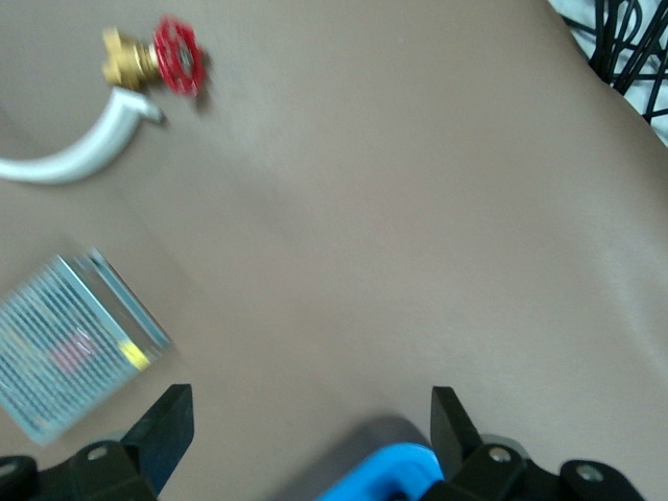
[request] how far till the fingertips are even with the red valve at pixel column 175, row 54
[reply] Close to 0.14 meters.
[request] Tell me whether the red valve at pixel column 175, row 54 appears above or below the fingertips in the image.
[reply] In the image, the red valve at pixel column 175, row 54 is above the fingertips.
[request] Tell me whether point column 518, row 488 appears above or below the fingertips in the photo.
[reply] Point column 518, row 488 appears below the fingertips in the photo.
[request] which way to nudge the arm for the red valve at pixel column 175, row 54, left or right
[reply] My answer: left.
